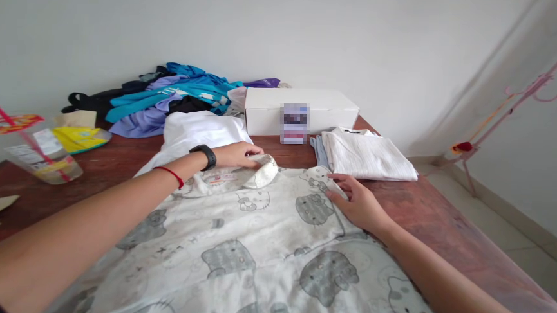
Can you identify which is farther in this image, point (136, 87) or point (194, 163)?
point (136, 87)

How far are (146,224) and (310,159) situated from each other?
0.37 m

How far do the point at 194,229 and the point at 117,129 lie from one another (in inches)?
20.47

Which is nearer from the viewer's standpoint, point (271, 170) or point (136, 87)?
point (271, 170)

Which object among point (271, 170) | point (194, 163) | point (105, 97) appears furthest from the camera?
point (105, 97)

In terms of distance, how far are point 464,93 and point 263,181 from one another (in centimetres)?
142.3

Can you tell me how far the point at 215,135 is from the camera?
1.831 feet

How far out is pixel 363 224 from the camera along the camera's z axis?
354 mm

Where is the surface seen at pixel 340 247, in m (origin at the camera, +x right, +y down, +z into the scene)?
(0.104, 0.192, 0.358)

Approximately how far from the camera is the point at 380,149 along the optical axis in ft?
1.61

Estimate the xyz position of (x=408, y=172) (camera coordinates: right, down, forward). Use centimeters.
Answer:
(28.4, 4.6, 43.0)

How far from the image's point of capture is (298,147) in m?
0.57

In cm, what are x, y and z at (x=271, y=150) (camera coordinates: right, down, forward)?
(-1.7, -2.4, 56.6)

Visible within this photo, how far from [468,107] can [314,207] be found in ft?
4.78

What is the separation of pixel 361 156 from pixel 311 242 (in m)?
0.26

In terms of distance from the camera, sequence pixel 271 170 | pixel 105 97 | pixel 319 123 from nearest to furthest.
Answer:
1. pixel 271 170
2. pixel 319 123
3. pixel 105 97

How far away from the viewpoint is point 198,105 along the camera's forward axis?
636 mm

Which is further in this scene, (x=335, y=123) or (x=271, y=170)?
(x=335, y=123)

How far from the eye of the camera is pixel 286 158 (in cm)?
53.6

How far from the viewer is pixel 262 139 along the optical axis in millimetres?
586

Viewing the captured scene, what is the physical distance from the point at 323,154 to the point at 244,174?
20.5 cm

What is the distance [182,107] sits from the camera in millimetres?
601

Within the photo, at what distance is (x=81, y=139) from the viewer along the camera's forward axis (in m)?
0.55
